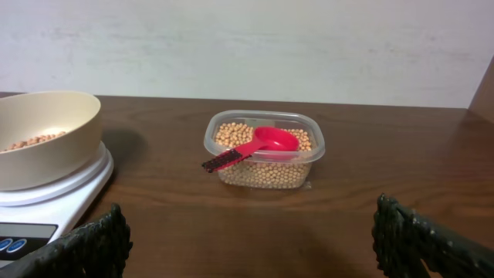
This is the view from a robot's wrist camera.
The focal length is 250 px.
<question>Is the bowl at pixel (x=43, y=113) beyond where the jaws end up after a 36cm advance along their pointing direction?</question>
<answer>no</answer>
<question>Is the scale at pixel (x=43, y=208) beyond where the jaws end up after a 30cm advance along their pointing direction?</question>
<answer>no</answer>
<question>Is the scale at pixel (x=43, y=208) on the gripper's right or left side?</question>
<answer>left</answer>
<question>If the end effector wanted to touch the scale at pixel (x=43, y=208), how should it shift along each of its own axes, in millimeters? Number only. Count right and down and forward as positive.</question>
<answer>-227, 117, 147</answer>
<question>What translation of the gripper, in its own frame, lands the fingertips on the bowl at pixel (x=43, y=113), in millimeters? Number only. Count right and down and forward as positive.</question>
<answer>-297, 47, 272</answer>
